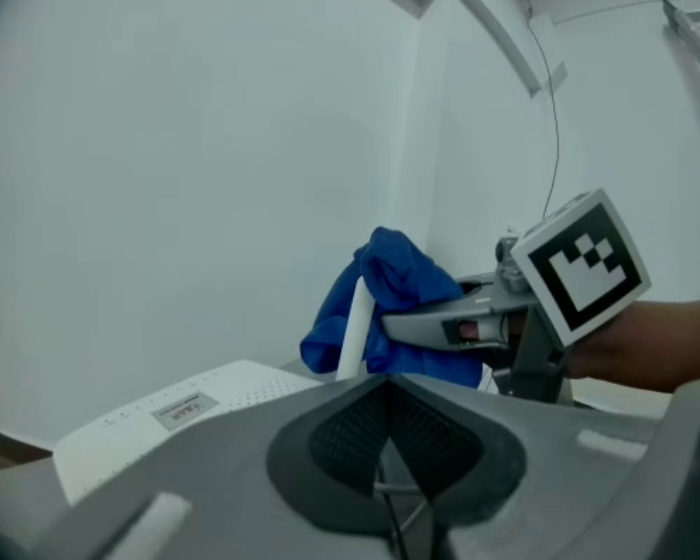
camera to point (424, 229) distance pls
36.6 cm.
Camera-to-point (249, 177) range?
31.6 cm.
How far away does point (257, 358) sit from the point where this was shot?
37.2 cm.
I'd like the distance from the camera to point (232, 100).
27.3 cm.
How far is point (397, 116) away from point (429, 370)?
52.5 cm.
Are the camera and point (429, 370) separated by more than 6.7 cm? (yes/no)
Yes.
